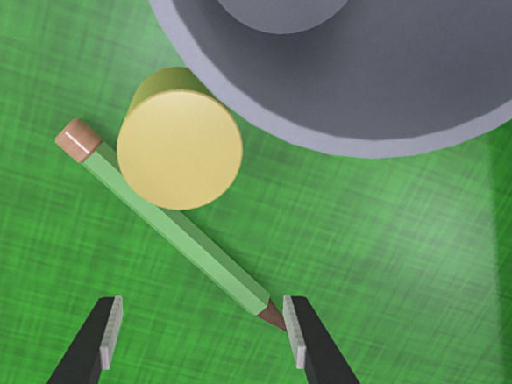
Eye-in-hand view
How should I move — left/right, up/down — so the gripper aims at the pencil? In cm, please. 1.1 cm to the left, 1.6 cm up
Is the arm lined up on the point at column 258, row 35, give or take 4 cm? no
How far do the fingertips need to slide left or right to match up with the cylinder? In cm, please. 0.6 cm to the left
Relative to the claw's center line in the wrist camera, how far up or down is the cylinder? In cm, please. 5.3 cm up
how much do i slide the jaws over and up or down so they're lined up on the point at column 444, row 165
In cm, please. 8.5 cm to the right, 3.1 cm up
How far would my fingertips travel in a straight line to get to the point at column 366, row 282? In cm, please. about 7.3 cm
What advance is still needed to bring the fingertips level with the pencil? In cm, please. about 2.2 cm
